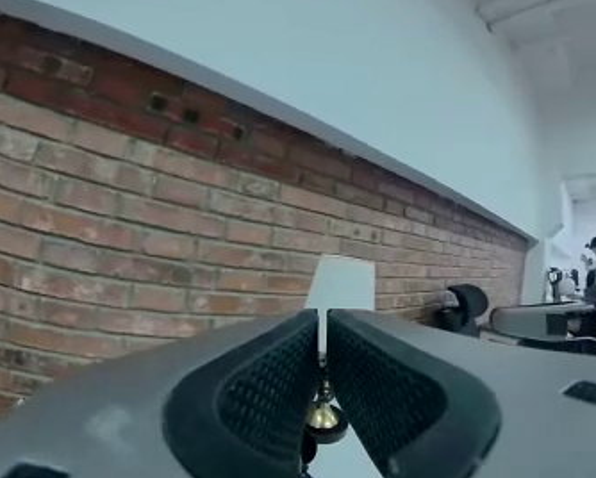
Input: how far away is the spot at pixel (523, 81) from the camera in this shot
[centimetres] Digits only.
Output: 178.1
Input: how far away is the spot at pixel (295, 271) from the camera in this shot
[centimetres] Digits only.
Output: 74.2
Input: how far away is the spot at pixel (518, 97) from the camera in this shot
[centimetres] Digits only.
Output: 160.8
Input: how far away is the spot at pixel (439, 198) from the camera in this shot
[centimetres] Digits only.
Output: 114.2
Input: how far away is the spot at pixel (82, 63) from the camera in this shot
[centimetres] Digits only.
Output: 39.7
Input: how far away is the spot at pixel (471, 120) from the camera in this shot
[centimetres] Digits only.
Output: 104.3
